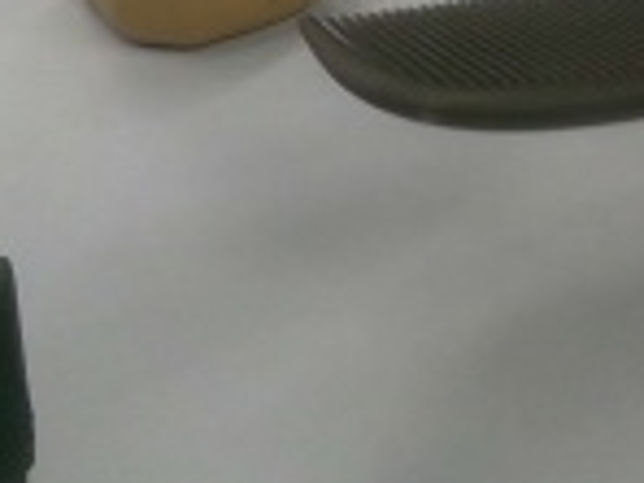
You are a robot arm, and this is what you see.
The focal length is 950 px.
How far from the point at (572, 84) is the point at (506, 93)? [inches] roughly 0.4 in
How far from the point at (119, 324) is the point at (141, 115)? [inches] roughly 3.0 in
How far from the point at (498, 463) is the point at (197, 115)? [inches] roughly 5.2 in
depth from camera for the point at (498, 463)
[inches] roughly 7.4 in
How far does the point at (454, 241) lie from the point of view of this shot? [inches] roughly 9.2 in
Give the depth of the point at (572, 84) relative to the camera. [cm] roughly 15.5 cm
